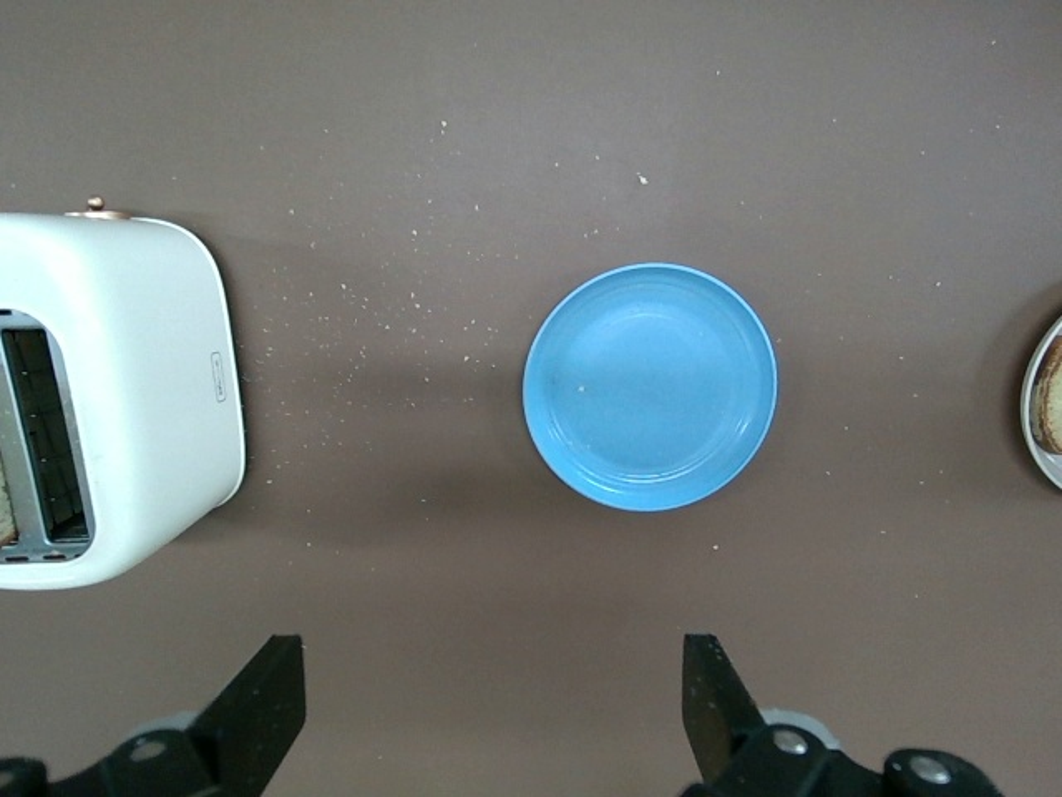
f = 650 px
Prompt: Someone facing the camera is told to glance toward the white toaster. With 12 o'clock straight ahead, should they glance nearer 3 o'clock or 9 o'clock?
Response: 3 o'clock

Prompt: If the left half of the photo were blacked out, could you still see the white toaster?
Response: no

